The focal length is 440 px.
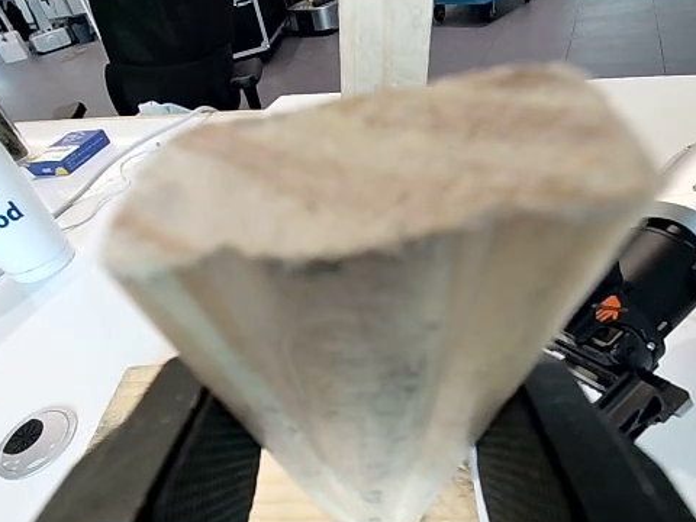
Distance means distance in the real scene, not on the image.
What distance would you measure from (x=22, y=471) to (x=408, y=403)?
0.29 metres

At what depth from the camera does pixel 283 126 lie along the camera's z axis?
54 millimetres

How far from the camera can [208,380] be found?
62 mm

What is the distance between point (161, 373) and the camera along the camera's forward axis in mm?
68

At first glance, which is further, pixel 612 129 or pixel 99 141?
pixel 99 141

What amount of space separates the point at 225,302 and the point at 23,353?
0.36m

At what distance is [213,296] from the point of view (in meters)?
0.05

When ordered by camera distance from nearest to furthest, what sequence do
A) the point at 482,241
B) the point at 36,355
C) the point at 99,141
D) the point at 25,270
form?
the point at 482,241, the point at 36,355, the point at 25,270, the point at 99,141

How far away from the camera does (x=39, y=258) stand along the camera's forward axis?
0.42 m

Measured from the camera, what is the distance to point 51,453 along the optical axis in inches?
10.12

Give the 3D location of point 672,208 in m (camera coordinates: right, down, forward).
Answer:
(0.147, -0.024, 0.200)

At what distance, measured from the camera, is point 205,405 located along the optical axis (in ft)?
0.20

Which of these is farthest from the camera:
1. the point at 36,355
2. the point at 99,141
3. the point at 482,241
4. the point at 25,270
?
the point at 99,141

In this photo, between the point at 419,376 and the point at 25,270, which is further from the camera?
the point at 25,270

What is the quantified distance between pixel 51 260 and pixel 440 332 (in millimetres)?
465

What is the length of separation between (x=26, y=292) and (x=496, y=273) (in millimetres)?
451

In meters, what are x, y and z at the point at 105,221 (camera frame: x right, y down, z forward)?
(-0.246, -0.039, 0.462)

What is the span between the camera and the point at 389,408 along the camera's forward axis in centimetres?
6.0

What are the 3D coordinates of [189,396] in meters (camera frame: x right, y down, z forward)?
(-0.023, 0.020, 0.063)

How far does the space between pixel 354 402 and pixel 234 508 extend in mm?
30

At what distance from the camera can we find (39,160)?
23.54 inches

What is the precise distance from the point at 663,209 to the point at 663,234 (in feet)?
0.04

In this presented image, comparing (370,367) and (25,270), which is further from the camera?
(25,270)
